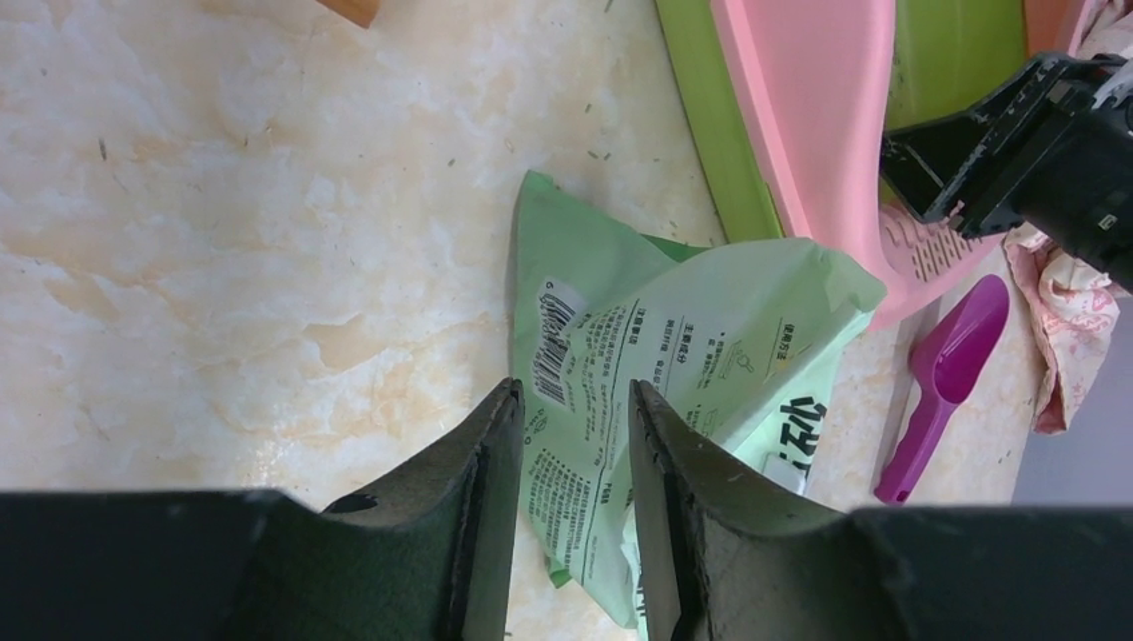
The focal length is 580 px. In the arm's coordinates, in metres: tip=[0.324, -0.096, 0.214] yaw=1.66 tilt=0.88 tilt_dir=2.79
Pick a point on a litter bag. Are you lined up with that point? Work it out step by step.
Litter bag: pixel (726, 323)
Where the gripper would land if it went straight down: (416, 322)
Offset right in the image ≈ 0.100 m
Offset up in the image ≈ 0.008 m
Image right, in the arm's axes = (cos(yaw), sin(yaw)) = (cos(1.66), sin(1.66)) = (-0.089, 0.996)
Image up, in the arm's axes = (-sin(yaw), cos(yaw)) = (-0.996, -0.089)
Move = offset right × image right + offset up × image up = 0.100 × (-0.089, 0.996) + 0.008 × (-0.996, -0.089) = (-0.017, 0.099) m
New position = tip + move = (0.324, -0.096) + (-0.017, 0.099) = (0.307, 0.003) m
Length of the move = √((-0.017)² + 0.099²) = 0.100 m
Lined up (within 0.02 m)? 0.100 ≥ 0.02, so no
